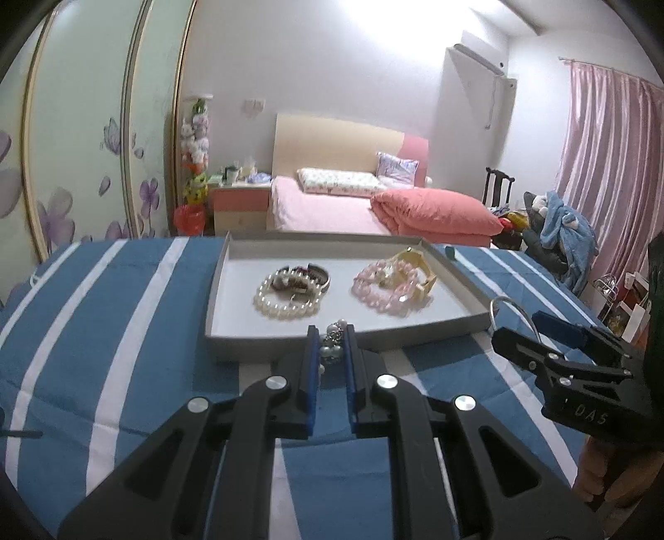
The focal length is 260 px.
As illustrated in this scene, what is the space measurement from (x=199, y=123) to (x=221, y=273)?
1.891m

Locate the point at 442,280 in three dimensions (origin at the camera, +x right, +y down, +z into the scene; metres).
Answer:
(0.176, 0.014, 0.376)

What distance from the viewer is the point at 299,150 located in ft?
6.483

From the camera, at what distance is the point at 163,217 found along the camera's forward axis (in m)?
1.691

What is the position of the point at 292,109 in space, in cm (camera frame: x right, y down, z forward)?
(-32.9, -136.7, 183.0)

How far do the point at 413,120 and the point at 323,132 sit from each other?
931 mm

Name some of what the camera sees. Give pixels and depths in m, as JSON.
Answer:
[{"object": "grey tray", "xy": [464, 324], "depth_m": 0.255}]

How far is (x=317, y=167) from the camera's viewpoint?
2084mm

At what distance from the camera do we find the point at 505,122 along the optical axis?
220.0 cm

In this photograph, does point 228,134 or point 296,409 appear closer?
point 296,409

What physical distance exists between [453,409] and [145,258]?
41.0cm

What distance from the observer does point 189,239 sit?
384mm

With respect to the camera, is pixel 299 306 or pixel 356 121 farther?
pixel 356 121

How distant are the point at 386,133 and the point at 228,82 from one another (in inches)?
58.32

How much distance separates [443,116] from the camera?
2.135m

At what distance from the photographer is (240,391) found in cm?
17.8

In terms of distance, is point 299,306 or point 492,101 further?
point 492,101

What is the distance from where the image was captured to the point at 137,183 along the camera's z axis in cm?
115.5
